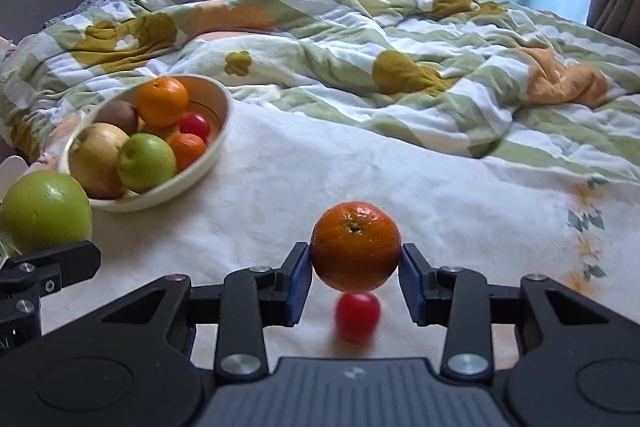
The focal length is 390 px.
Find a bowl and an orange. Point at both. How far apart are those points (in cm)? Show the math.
Bowl: at (210, 99), depth ~ 39.2 cm
Orange: at (354, 243), depth ~ 12.3 cm
Gap in the image plane ~ 17.6 cm
Depth gap = 39.2 - 12.3 = 26.9 cm
Straight-line distance = sqrt(gap in the image plane**2 + depth gap**2) = sqrt(17.6**2 + 26.9**2) = 32.1 cm
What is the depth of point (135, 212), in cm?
30.3
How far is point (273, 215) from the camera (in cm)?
30.1
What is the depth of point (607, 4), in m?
0.998
